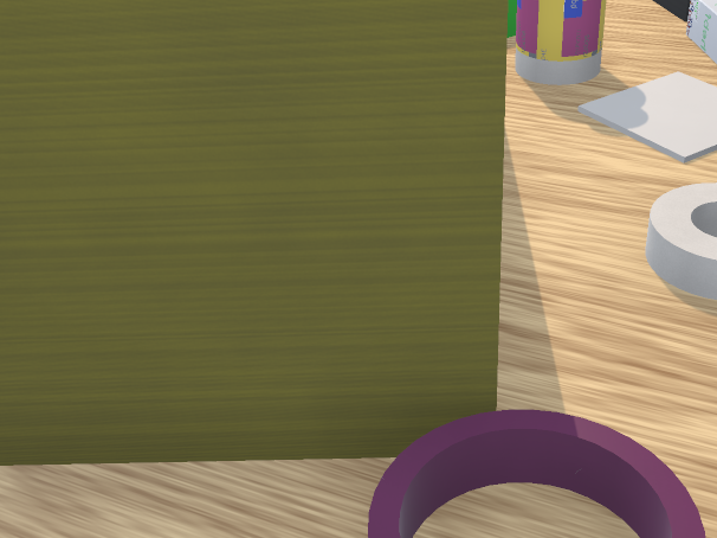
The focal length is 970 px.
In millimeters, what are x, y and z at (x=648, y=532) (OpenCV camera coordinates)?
(87, 79, 291)

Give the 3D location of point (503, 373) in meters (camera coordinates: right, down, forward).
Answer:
(0.055, 0.039, 0.366)

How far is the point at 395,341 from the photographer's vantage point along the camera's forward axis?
305 mm

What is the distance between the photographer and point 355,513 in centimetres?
31.3

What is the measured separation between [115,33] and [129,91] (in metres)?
0.016

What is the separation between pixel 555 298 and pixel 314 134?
6.85 inches

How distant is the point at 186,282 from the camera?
0.968 ft

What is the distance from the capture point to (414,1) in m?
0.245

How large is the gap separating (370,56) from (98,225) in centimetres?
9.5

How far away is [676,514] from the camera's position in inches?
10.79

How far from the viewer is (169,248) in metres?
0.288

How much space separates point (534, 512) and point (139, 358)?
0.443 feet

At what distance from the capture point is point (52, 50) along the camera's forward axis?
25.5 cm

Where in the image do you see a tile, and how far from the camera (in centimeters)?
(682, 115), 53.2 centimeters

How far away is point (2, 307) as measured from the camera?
30.3 centimetres
